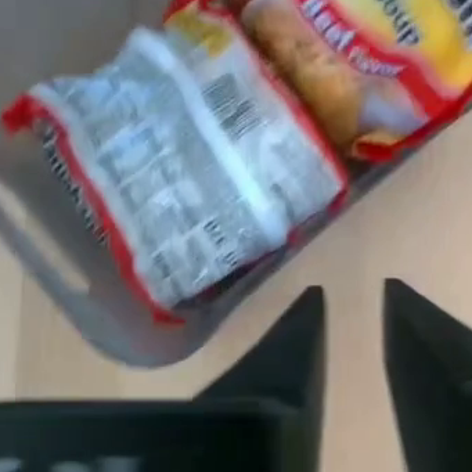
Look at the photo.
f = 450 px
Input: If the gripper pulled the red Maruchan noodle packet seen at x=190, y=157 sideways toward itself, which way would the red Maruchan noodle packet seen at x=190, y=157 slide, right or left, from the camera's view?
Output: right
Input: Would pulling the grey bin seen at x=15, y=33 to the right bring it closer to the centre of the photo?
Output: yes
